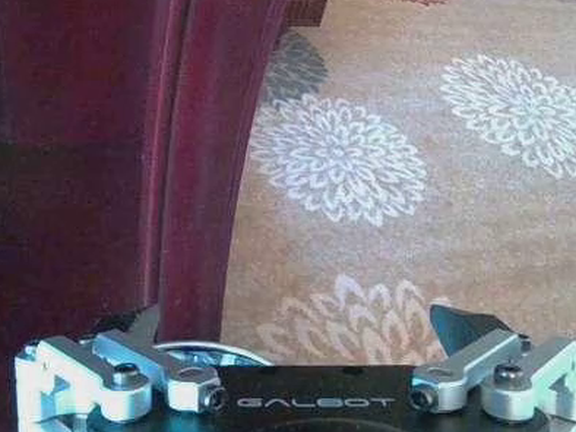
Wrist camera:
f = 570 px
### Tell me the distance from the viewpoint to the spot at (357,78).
The camera is 119.5 centimetres from the spot at (357,78).

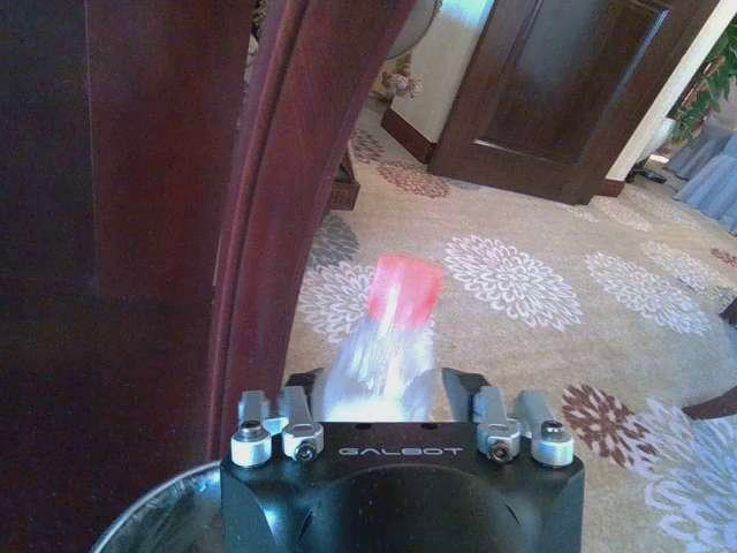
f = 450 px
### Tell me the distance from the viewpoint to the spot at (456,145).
The camera is 180.1 centimetres from the spot at (456,145).

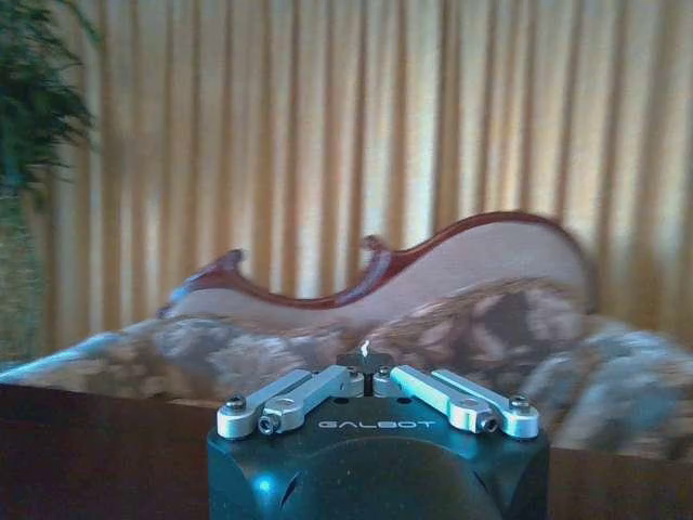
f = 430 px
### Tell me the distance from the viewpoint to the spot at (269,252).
The camera is 225.2 centimetres from the spot at (269,252).

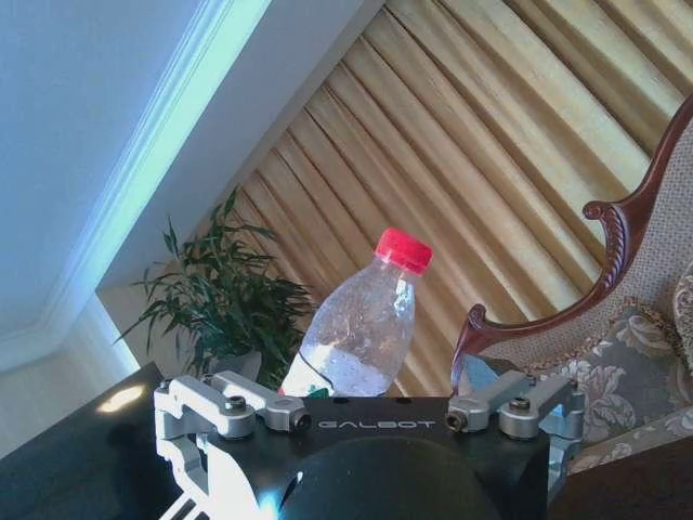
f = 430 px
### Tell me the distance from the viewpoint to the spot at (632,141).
The camera is 170.6 centimetres from the spot at (632,141).

